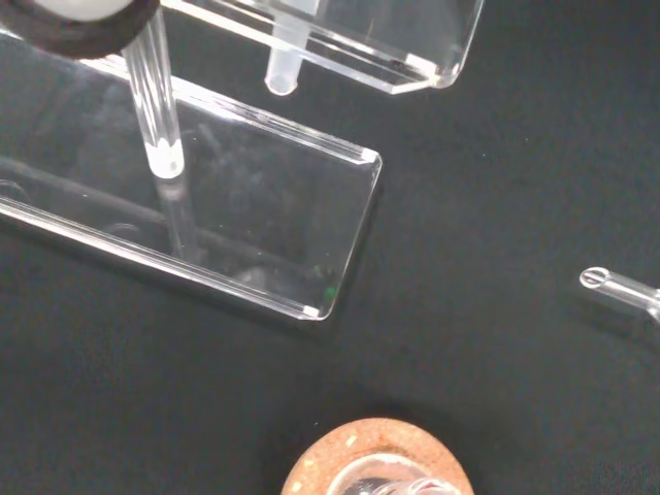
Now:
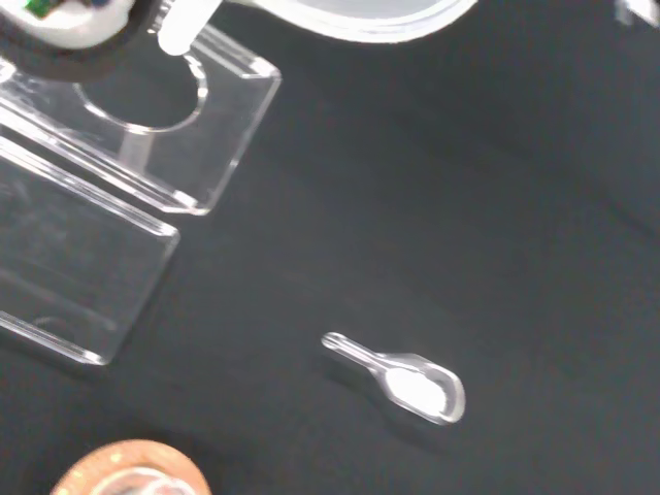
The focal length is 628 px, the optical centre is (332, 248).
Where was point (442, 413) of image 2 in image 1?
out of view
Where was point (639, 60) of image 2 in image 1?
out of view
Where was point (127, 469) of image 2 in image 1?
[365, 455]
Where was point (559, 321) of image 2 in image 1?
out of view
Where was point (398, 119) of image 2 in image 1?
out of view
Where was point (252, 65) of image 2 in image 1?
out of view
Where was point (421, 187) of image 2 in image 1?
out of view
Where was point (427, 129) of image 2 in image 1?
out of view
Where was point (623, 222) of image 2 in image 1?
out of view
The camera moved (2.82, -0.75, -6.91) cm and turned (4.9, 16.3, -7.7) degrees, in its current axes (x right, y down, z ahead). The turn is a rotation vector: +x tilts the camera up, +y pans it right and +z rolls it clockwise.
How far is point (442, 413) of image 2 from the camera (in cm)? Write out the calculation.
Same point in image 1: out of view, so can't triangulate
Depth by eye ≈ 43.4 cm
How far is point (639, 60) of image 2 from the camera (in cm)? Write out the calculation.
Same point in image 1: out of view, so can't triangulate
Depth by eye ≈ 76.5 cm
